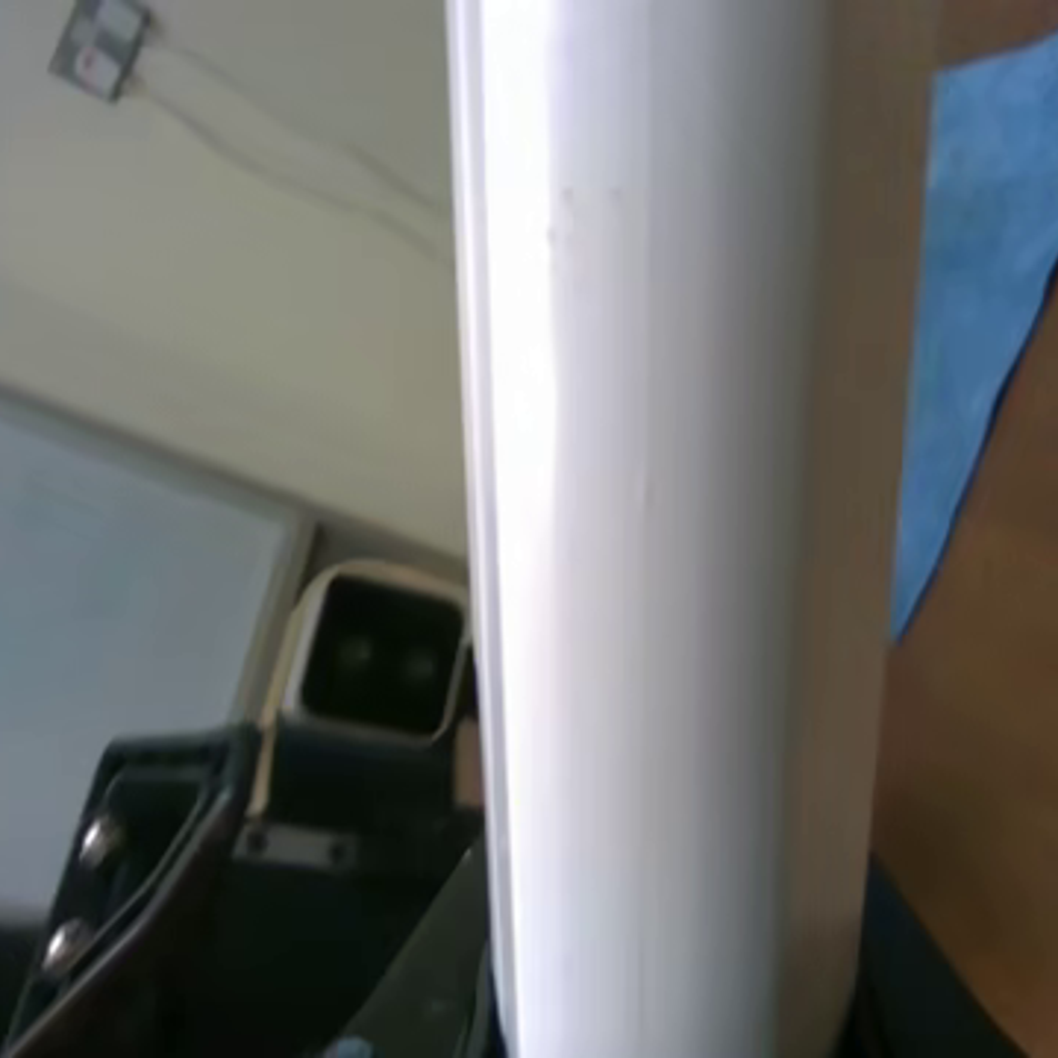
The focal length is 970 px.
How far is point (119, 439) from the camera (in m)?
1.514
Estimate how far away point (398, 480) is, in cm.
172.1
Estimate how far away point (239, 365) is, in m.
1.586
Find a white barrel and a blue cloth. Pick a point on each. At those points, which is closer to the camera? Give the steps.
White barrel: pixel (689, 133), depth ~ 4.7 cm
Blue cloth: pixel (1035, 107), depth ~ 46.7 cm
Depths: 4.7 < 46.7
Closer to the camera: white barrel
